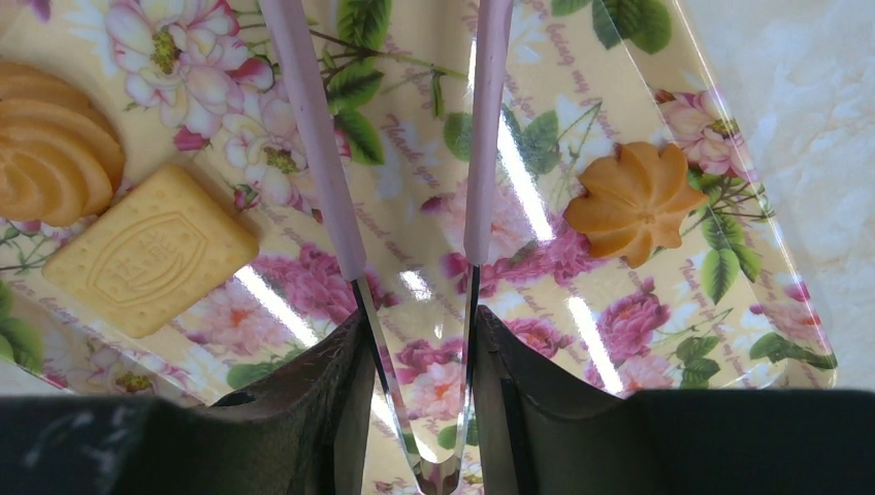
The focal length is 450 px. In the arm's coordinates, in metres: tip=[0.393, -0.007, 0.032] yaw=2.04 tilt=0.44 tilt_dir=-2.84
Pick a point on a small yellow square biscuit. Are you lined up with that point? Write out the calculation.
Small yellow square biscuit: pixel (165, 246)
Where the gripper would land: (424, 300)
Offset right in the picture ≈ -0.076 m
Offset up in the picture ≈ 0.027 m
Picture right, in the arm's axes = (cos(yaw), sin(yaw)) = (cos(2.04), sin(2.04)) = (-0.452, 0.892)
Picture up, in the arm's axes = (-sin(yaw), cos(yaw)) = (-0.892, -0.452)
Move = offset right · picture right + offset up · picture up = -0.076 · (-0.452, 0.892) + 0.027 · (-0.892, -0.452) = (0.010, -0.080) m
New position = tip + move = (0.393, -0.007) + (0.010, -0.080) = (0.403, -0.087) m
Length of the move = √(0.010² + (-0.080)²) = 0.081 m
Lined up (within 0.02 m)? 0.081 ≥ 0.02, so no
